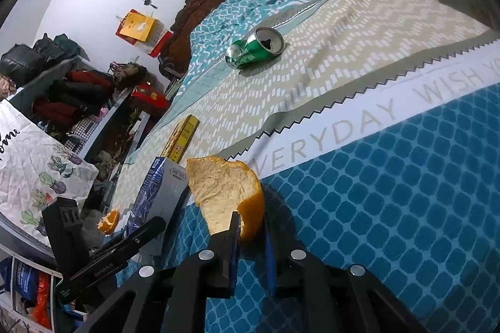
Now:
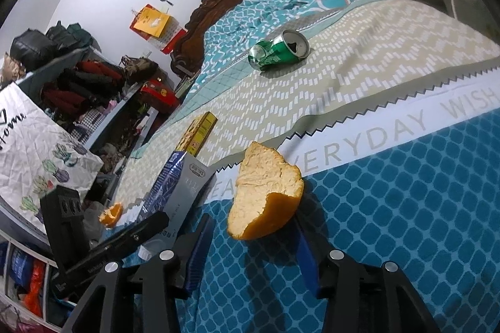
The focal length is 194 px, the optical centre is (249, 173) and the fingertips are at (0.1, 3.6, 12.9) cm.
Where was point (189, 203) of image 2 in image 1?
[173, 206]
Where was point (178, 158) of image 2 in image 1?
[159, 164]
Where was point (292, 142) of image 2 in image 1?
[261, 141]
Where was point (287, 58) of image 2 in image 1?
[262, 55]
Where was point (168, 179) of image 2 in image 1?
[151, 185]
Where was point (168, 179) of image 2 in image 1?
[151, 184]
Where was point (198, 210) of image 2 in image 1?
[182, 212]
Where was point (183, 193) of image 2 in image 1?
[167, 196]
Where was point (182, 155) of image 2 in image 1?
[163, 160]
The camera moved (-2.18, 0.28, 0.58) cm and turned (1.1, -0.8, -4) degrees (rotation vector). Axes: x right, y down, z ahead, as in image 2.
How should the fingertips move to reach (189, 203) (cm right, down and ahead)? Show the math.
Same point in image 1: (173, 206)
Lens distortion: too large to triangulate
Depth ≈ 20.4 cm
Right of the camera ≈ -6.6 cm
Down from the camera ≈ 3.4 cm
Offset = (right, down, depth) - fingertips = (-6.6, 3.4, 20.4) - (0.1, 3.6, 12.9) = (-6.7, -0.2, 7.5) cm
Would closing now pinch that exact spot? no
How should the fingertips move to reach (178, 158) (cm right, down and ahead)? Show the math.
Same point in image 1: (159, 164)
Lens distortion: too large to triangulate
Depth ≈ 19.7 cm
Right of the camera ≈ -7.6 cm
Down from the camera ≈ -1.6 cm
Offset = (right, down, depth) - fingertips = (-7.6, -1.6, 19.7) - (0.1, 3.6, 12.9) = (-7.7, -5.2, 6.8) cm
Would closing now pinch that exact spot? no
